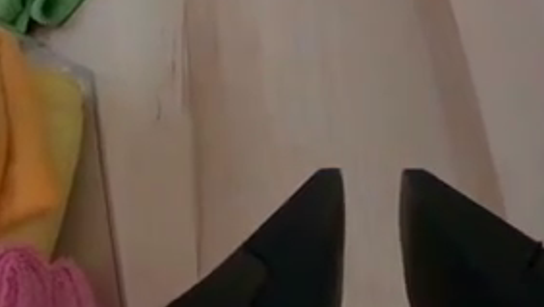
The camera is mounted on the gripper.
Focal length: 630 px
true distance the surface at x=458, y=165 to the surface at x=20, y=277 (cm):
18.6
depth of the surface at x=226, y=306 (cm):
6.3
farther from lens, the surface at x=182, y=31 or the surface at x=458, y=165:
surface at x=182, y=31
line length the surface at x=504, y=197 to the surface at x=535, y=89 (cm):
4.1
the surface at x=535, y=89 depth (from camera) (cm):
21.7
lens-to-surface at x=296, y=105 distance (cm):
27.7
the surface at x=504, y=197-the surface at x=20, y=277 closer to camera:
surface at x=504, y=197
